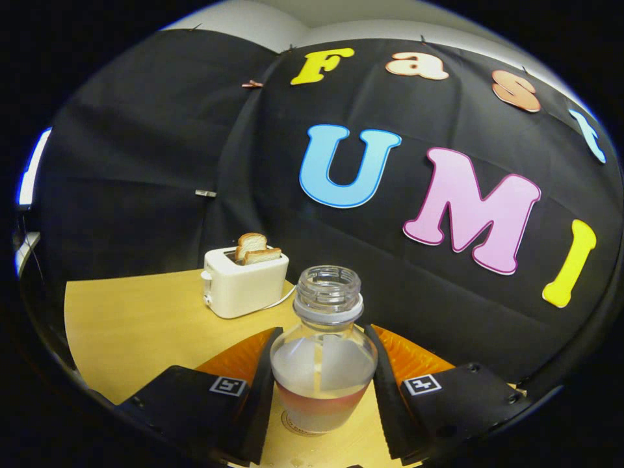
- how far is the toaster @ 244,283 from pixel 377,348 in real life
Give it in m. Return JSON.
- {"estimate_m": 0.416}
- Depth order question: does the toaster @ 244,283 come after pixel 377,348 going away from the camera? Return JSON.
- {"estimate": true}
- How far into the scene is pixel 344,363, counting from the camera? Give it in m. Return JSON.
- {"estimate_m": 0.085}
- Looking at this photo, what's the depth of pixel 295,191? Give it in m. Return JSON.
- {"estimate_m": 0.743}
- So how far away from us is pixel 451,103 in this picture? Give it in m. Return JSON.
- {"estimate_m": 0.415}
